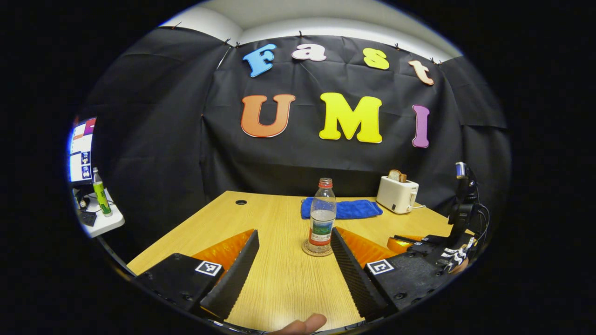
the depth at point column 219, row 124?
About 69.2 cm from the camera.
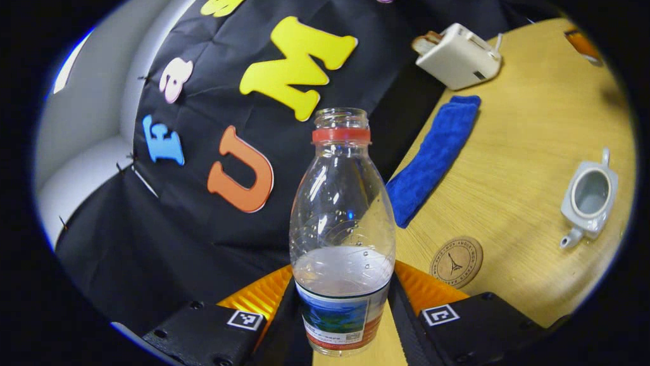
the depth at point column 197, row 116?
About 64.7 cm from the camera.
